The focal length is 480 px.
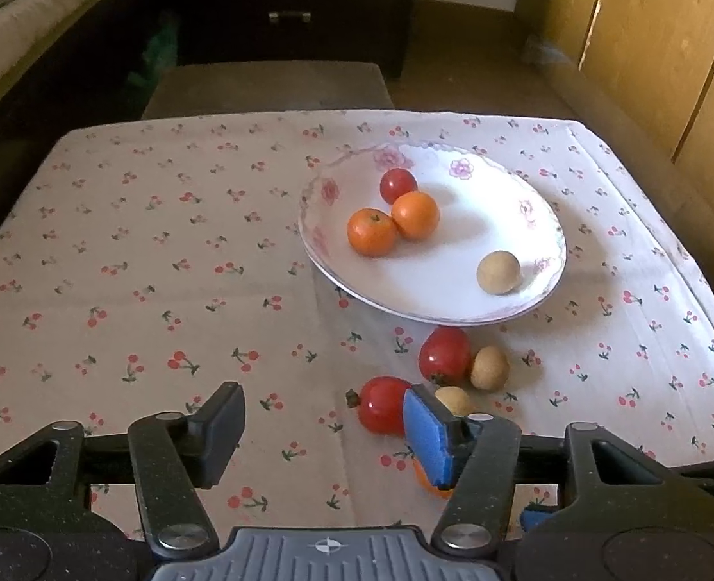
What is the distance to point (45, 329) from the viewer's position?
0.255 m

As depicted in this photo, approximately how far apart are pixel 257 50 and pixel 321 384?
950 mm

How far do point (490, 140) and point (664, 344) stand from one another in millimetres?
255

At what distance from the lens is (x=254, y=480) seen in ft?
0.722

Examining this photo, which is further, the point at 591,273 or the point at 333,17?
the point at 333,17

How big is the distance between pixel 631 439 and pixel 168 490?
27.6cm

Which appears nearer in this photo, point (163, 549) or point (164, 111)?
point (163, 549)

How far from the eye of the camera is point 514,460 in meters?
0.084

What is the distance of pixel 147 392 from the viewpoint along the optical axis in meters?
0.242

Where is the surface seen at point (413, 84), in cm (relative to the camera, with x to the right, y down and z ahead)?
(14.4, -50.3, 109.5)

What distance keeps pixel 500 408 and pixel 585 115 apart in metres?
1.075

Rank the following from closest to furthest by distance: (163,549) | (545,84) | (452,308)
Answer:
(163,549) < (452,308) < (545,84)

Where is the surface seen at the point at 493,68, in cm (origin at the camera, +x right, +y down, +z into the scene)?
(39.8, -62.7, 122.6)

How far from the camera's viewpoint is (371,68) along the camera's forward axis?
0.560 meters

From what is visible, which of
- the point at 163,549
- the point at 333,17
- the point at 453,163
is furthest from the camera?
the point at 333,17

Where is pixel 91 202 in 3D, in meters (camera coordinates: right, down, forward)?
(-0.213, -0.070, 0.339)

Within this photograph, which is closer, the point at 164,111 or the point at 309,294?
the point at 309,294

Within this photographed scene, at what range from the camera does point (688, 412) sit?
0.263m

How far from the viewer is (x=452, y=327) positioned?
0.270 metres

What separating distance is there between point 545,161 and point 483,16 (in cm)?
116.0

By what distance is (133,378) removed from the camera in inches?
9.69

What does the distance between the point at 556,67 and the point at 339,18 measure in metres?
0.631

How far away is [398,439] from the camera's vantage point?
0.801 feet
